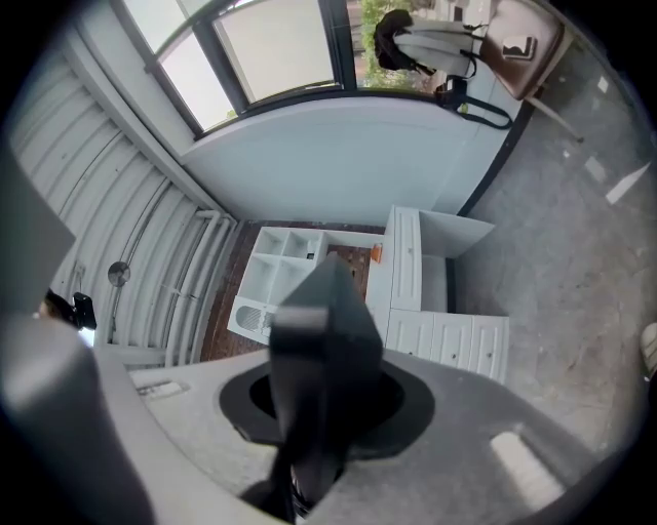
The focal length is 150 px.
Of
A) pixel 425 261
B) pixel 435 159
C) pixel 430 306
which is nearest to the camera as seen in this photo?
pixel 435 159

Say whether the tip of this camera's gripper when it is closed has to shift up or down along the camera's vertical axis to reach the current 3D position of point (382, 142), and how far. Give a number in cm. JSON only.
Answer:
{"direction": "up", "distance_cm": 81.0}

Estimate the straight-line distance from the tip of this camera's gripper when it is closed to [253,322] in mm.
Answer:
1254

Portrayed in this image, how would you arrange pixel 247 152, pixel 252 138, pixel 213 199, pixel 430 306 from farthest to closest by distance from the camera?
pixel 213 199 → pixel 430 306 → pixel 247 152 → pixel 252 138

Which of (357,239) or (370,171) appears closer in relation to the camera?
(370,171)

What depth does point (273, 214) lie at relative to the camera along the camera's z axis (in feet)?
5.934

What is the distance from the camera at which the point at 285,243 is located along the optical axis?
134.5cm

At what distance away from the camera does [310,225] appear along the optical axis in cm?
179.3

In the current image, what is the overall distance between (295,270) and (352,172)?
3.286ft

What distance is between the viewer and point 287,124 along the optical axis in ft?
2.544

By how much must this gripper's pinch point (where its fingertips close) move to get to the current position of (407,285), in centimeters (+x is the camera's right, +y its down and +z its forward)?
(38.4, 5.6, 60.2)

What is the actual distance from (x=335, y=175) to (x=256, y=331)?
1.375 meters

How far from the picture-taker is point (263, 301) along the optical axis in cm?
141.6

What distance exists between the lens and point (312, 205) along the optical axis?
5.036ft

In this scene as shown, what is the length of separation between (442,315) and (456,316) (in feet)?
0.251

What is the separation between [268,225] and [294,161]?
1.041 m

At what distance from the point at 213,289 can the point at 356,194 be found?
1891 millimetres

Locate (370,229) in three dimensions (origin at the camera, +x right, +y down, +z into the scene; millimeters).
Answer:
(441, -376, 1649)

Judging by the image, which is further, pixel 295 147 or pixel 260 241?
pixel 260 241

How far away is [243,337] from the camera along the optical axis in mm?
1400

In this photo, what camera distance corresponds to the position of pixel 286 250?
4.526 ft

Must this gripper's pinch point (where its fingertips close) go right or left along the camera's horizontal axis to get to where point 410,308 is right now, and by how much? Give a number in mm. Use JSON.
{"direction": "right", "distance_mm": 385}

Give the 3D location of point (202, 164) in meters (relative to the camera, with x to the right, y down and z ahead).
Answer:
(-1.243, -0.969, 1.110)

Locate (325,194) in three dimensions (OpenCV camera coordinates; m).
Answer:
(-0.036, -0.634, 1.350)

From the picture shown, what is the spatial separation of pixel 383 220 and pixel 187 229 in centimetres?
232.7

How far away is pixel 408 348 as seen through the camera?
23.85 inches
